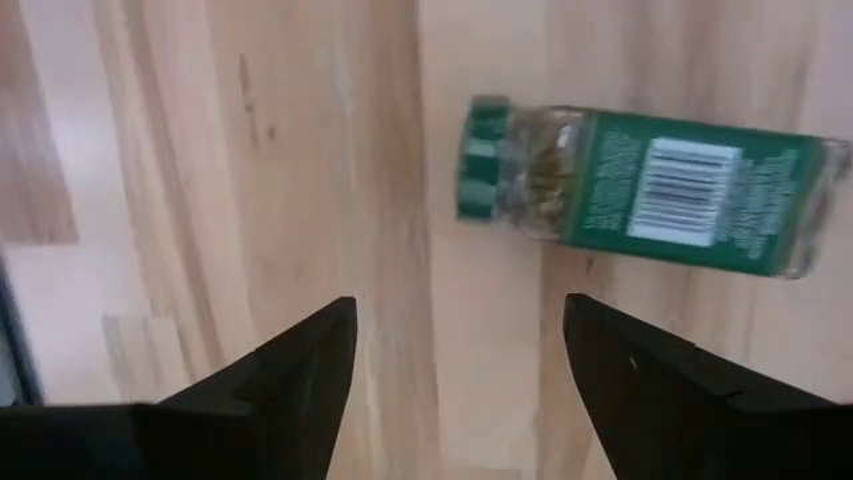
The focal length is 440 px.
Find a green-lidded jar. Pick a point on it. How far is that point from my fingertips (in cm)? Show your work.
Where the fingertips would meet: pixel (465, 315), depth ≈ 10.9 cm
Green-lidded jar: pixel (633, 190), depth ≈ 12.3 cm
Forward = object depth − fingertip depth = 12.3 − 10.9 = 1.4 cm
Right of the fingertips ≈ 4.9 cm
Down from the fingertips ≈ -3.3 cm
Total distance = √(forward² + right² + down²) = √(1.4² + 4.9² + (-3.3)²) = 6.1 cm
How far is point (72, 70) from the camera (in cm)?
19.2
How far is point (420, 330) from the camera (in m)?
0.20
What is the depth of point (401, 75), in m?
0.17
